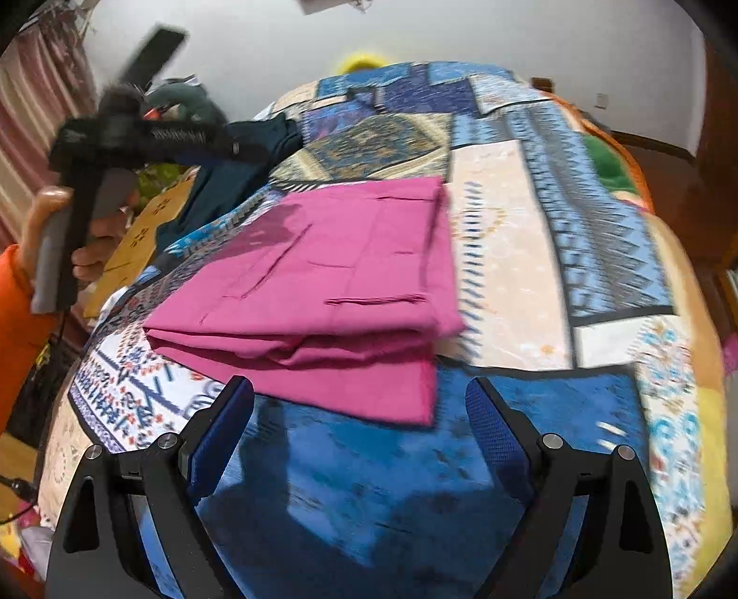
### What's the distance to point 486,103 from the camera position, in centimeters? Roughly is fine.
38 cm

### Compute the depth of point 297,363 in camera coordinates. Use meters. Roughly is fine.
0.13 m

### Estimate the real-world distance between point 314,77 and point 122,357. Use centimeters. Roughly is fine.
157 cm

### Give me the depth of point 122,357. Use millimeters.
132 mm

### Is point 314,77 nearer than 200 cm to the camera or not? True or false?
True

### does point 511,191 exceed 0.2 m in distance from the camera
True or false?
True

